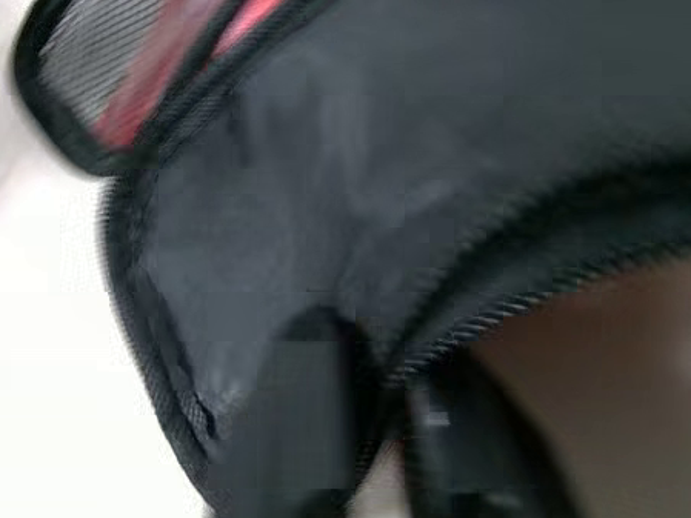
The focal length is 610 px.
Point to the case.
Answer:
(322, 206)

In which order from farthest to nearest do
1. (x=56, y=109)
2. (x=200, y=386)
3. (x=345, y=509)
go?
(x=56, y=109) > (x=200, y=386) > (x=345, y=509)

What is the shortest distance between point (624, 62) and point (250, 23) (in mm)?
86

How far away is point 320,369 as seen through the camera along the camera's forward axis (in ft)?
0.237

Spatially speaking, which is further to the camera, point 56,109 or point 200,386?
point 56,109

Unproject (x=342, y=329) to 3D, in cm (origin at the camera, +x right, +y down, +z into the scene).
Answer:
(0.0, 1.0, 8.2)

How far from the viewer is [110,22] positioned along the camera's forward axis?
0.213 meters

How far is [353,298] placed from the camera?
96mm

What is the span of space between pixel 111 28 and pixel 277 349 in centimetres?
17.8

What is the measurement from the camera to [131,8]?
8.34 inches

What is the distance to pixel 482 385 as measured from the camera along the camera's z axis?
0.072 m

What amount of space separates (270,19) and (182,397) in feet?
0.296

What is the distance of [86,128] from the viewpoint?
7.62 inches

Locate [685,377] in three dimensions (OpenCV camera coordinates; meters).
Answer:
(0.052, 0.018, 0.095)

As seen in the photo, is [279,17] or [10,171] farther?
[10,171]

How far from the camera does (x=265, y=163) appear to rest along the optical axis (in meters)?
0.133

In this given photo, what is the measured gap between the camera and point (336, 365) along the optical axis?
0.240 ft

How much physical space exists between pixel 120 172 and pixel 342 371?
110 mm
